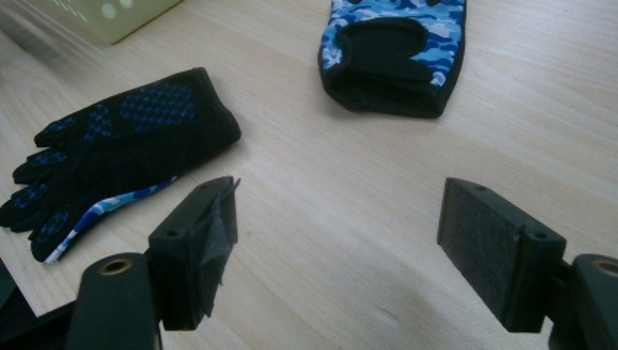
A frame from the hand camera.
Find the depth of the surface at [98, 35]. That's 24 cm.
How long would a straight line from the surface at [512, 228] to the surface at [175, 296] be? Around 7 cm.
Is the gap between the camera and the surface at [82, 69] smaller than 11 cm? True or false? false
